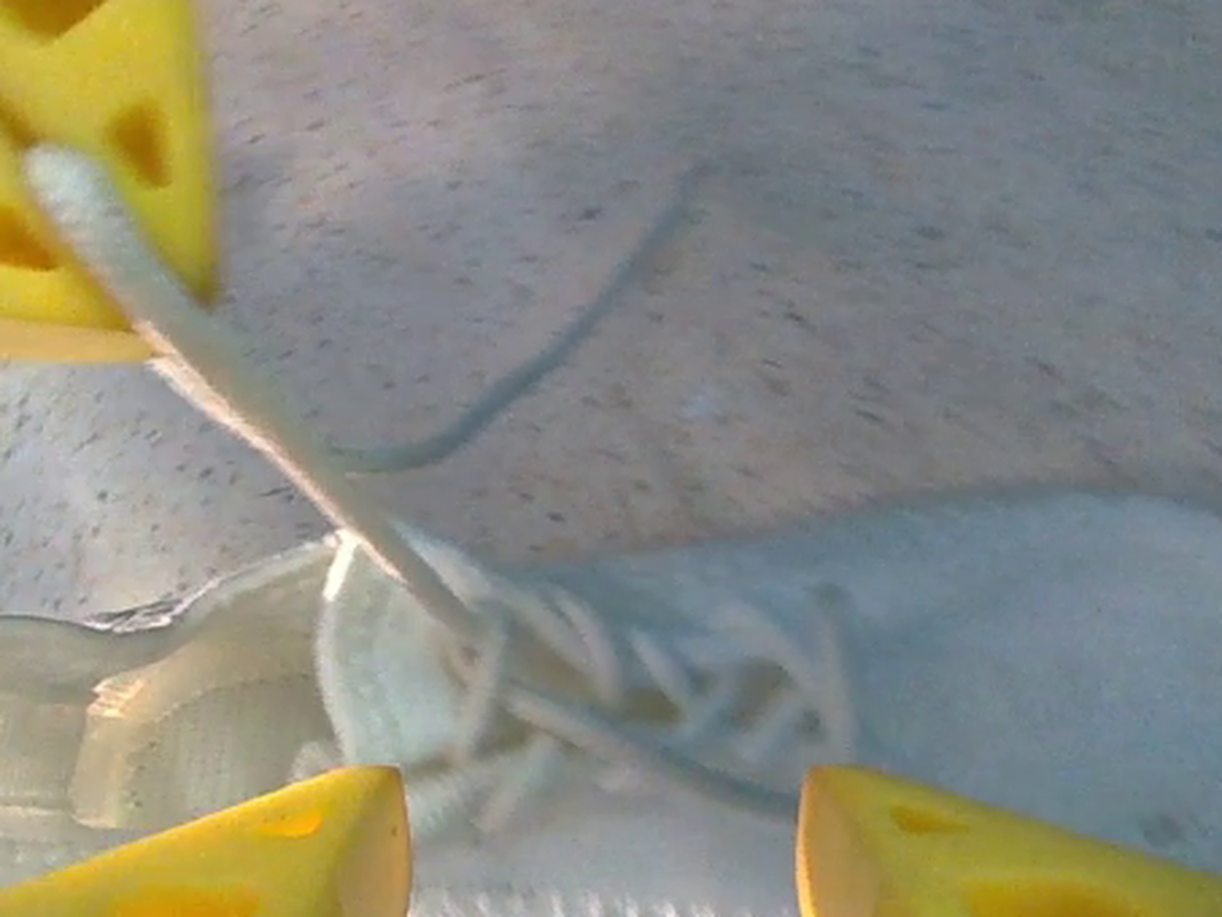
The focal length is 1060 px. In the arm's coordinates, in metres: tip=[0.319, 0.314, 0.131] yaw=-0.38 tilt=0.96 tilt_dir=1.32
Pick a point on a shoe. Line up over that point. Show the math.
Shoe: pixel (1118, 667)
Going straight down, the gripper lands at: (701, 895)
Error right in the image ~ 0.072 m
Error up in the image ~ 0.033 m
Image right, in the arm's axes = (cos(yaw), sin(yaw)) = (cos(-0.38), sin(-0.38)) = (0.929, -0.371)
Image up, in the arm's axes = (-sin(yaw), cos(yaw)) = (0.371, 0.929)
Move = error right * image right + error up * image up = 0.072 * (0.929, -0.371) + 0.033 * (0.371, 0.929) = (0.079, 0.004) m
Target = tip + move = (0.319, 0.314) + (0.079, 0.004) = (0.398, 0.318) m
Length of the move = sqrt(0.079**2 + 0.004**2) = 0.079 m
Lined up before the move (within 0.02 m)? 0.079 >= 0.02, so no
